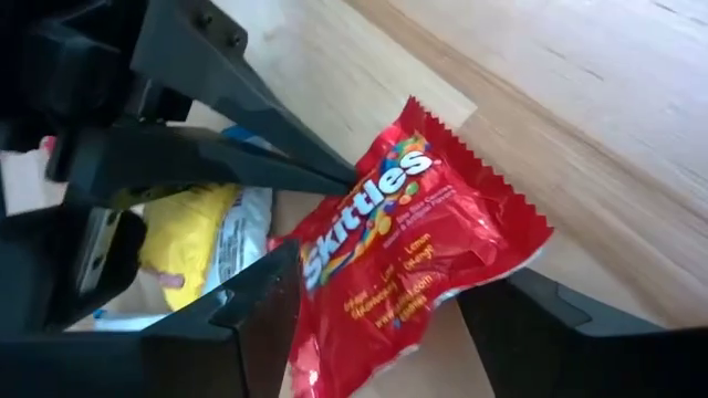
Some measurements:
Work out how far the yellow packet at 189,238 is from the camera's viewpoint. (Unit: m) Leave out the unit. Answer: 0.136
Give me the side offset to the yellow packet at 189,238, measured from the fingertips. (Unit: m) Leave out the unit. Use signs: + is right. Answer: -0.072
